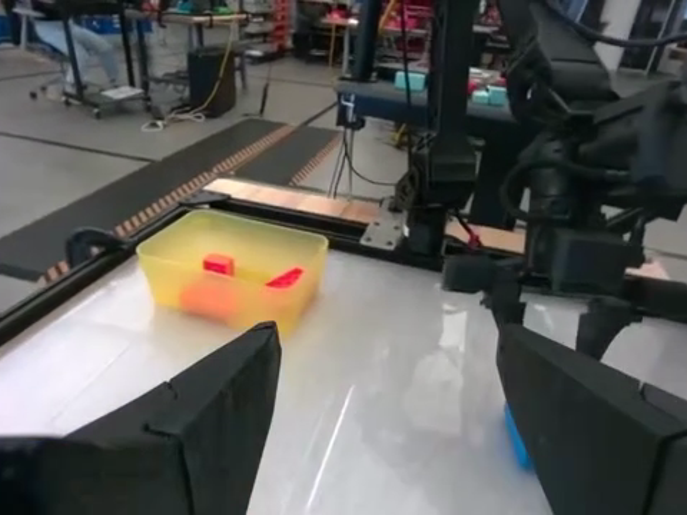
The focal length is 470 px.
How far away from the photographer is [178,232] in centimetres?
56.1

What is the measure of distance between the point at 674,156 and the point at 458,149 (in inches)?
12.27

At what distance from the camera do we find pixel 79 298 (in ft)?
1.718

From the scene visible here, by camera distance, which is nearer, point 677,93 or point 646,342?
point 677,93

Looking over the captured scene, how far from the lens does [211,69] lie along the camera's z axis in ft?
13.745

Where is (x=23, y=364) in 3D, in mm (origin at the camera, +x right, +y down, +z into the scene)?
(-299, 100, 432)

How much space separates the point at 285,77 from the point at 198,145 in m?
2.280

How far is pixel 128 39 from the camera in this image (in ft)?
13.066

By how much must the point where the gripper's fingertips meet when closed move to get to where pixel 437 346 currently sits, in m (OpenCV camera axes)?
(0.089, 0.076, 0.384)

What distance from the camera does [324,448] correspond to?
37.6 centimetres

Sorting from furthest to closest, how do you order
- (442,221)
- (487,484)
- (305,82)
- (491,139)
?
(305,82) > (491,139) > (442,221) > (487,484)

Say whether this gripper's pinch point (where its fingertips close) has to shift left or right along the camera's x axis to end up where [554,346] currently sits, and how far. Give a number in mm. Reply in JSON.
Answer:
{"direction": "right", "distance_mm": 30}

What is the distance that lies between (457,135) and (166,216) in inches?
16.81

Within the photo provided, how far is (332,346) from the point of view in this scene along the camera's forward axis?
0.483m

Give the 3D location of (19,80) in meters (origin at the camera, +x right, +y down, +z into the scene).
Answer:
(-3.474, -1.894, 4.968)

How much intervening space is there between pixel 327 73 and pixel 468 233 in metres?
5.538

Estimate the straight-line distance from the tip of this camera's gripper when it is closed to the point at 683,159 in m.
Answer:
0.261

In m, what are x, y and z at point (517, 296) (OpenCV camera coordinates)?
(0.137, 0.031, 0.363)

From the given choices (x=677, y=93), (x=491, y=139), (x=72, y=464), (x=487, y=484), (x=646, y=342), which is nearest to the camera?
(x=72, y=464)

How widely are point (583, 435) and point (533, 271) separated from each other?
304mm

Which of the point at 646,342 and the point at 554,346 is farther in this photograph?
the point at 646,342

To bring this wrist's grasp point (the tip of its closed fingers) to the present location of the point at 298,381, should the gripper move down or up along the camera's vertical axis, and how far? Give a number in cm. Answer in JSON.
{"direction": "down", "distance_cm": 9.7}

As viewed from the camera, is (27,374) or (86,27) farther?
(86,27)

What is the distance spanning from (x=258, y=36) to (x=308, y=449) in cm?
579.7

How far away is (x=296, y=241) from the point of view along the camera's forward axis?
56.9cm

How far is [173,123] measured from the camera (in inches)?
159.42

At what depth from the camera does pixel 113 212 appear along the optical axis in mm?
2520
